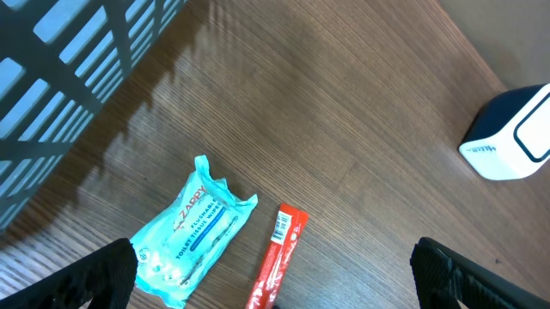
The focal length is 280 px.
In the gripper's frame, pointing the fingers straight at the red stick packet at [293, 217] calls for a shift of 20 millimeters to the right and 125 millimeters down.
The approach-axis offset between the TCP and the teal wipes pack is 116 millimeters.
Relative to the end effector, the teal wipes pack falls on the left.
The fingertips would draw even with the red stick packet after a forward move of 176 millimeters.
